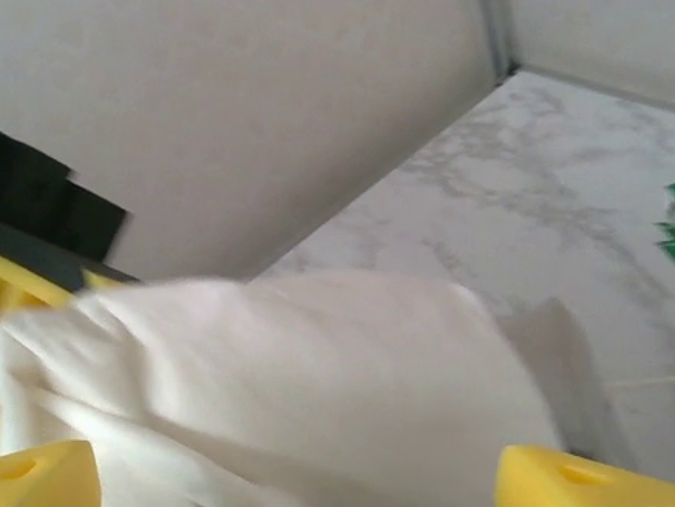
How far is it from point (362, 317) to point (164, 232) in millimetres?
697

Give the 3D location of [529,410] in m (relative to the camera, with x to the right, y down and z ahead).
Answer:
(0.040, 0.033, 0.132)

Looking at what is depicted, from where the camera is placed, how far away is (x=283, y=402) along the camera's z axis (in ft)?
0.39

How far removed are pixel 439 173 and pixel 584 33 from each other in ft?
0.89

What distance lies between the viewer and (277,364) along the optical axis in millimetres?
121

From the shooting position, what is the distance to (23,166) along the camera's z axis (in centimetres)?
17.0

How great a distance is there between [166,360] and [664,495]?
3.31 inches

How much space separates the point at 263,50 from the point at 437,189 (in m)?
0.29

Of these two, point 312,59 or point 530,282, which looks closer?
point 530,282

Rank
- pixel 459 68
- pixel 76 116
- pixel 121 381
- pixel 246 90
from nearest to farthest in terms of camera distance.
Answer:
pixel 121 381, pixel 76 116, pixel 246 90, pixel 459 68

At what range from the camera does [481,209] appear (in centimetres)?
77.1

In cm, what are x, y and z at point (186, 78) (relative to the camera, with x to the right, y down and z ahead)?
(-18.1, -20.9, 71.0)

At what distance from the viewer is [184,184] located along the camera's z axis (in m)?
0.77

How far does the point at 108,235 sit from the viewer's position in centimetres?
19.3

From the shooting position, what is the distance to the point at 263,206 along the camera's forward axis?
861 millimetres

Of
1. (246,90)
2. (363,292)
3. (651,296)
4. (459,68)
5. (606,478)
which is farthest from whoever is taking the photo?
(459,68)

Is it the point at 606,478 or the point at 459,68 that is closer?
the point at 606,478

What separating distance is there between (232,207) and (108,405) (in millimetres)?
733

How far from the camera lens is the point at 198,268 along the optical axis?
0.84 meters

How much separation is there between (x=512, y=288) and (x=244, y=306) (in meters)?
0.59

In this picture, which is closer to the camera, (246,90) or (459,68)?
(246,90)

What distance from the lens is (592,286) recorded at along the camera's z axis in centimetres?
64.1

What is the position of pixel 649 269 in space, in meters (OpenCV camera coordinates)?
(0.312, 0.016, 0.632)
